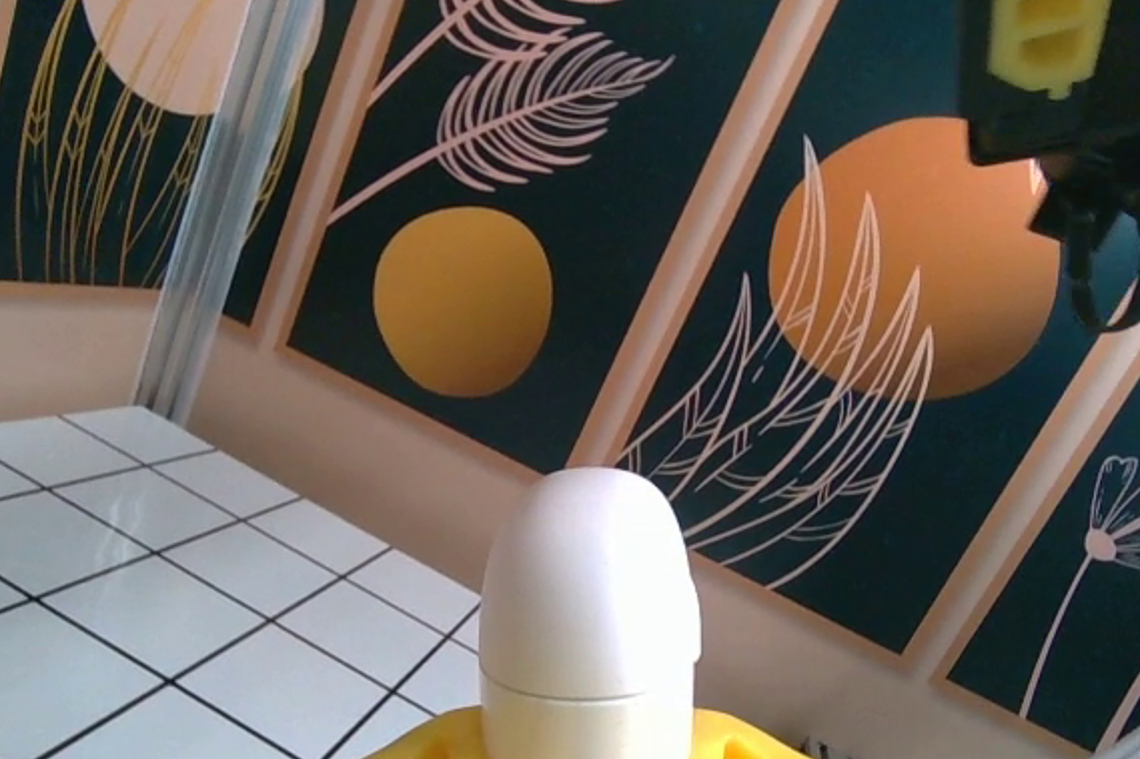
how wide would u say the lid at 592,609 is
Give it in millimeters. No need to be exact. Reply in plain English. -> Close to 20 mm.
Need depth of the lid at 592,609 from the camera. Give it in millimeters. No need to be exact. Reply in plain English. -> Depth: 70 mm.
